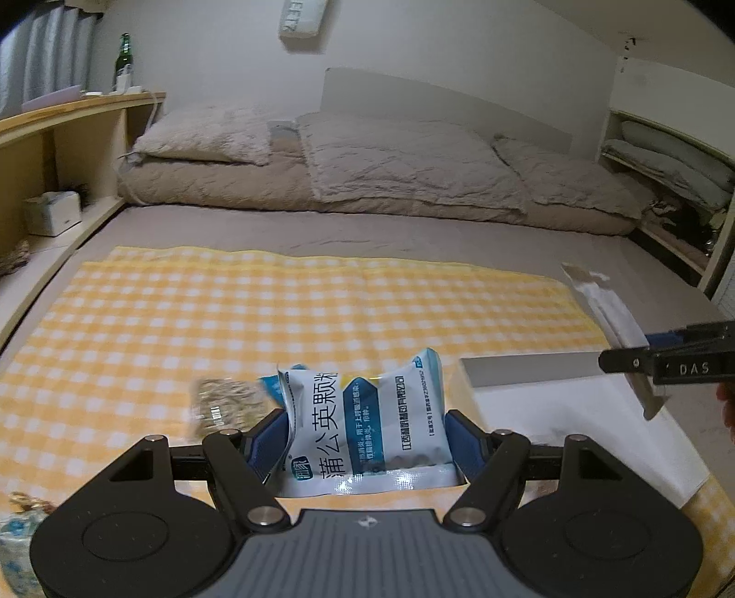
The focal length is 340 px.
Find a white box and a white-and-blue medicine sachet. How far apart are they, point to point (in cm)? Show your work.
White box: at (574, 405), depth ≈ 40.8 cm
White-and-blue medicine sachet: at (367, 422), depth ≈ 13.0 cm
Gap in the image plane ≈ 29.7 cm
Depth gap = 40.8 − 13.0 = 27.8 cm
Total distance = √(gap in the image plane² + depth gap²) = √(29.7² + 27.8²) = 40.7 cm
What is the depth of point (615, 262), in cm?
91.9
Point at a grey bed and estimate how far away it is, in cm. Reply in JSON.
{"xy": [367, 230], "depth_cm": 77.9}
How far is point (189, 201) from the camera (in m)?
0.740
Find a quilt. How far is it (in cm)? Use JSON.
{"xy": [367, 170], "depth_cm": 84.3}
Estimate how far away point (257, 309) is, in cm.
48.1
